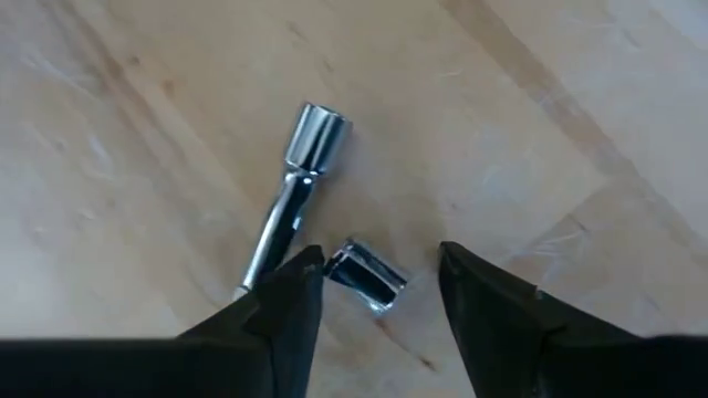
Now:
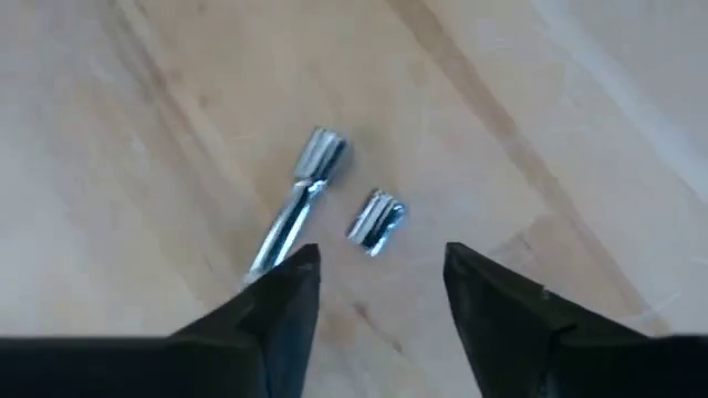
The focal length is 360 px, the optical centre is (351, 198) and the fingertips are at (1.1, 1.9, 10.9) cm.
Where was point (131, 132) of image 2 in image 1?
[87, 131]
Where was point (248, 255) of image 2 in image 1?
[238, 268]
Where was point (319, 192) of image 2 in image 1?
[316, 185]
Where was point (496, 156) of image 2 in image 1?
[534, 118]
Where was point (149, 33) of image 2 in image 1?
[98, 13]
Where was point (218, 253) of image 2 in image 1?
[203, 268]
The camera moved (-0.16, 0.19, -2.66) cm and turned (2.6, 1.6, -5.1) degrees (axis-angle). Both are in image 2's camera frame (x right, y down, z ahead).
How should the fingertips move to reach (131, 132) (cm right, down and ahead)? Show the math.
In image 1: (87, 131)
Lens distortion: small
Corrected for the turn = (87, 131) rotated by (-2.6, -1.6, 5.1) degrees = (80, 123)
Disparity in x = 80 − 131 = -51 px
Pixels from centre = 80 − 351 = -271 px
Depth = (focal length × move right − pixels from centre × move ahead) ÷ disparity = (360 × (-0.16) − (-271) × (-2.66)) ÷ (-51) = (-57.6 − 720.86) ÷ (-51) = -778.46 ÷ (-51) = 15.3 cm
Right of the camera ≈ -9.5 cm
Down from the camera ≈ -2.8 cm
From the fingertips = (right, down, depth) − fingertips = (-9.5, -2.8, 15.3) − (1.1, 1.9, 10.9) = (-10.6, -4.7, 4.4) cm
Would closing now pinch that exact spot? no
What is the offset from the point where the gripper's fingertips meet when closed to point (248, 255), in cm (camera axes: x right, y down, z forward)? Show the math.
In image 1: (238, 268)
Lens distortion: small
Corrected for the turn = (238, 268) rotated by (-2.6, -1.6, 5.1) degrees = (219, 275)
Disparity in x = 219 − 248 = -29 px
Pixels from centre = 219 − 351 = -132 px
Depth = (focal length × move right − pixels from centre × move ahead) ÷ disparity = (360 × (-0.16) − (-132) × (-2.66)) ÷ (-29) = (-57.6 − 351.12) ÷ (-29) = -408.72 ÷ (-29) = 14.1 cm
Right of the camera = (x − centre x) × depth ÷ focal length = (248 − 351) × 14.1 ÷ 360 = -4.0 cm
Down from the camera = (y − centre y) × depth ÷ focal length = (255 − 198) × 14.1 ÷ 360 = 2.2 cm
From the fingertips = (right, down, depth) − fingertips = (-4.0, 2.2, 14.1) − (1.1, 1.9, 10.9) = (-5.1, 0.3, 3.2) cm
Would closing now pinch that exact spot? no
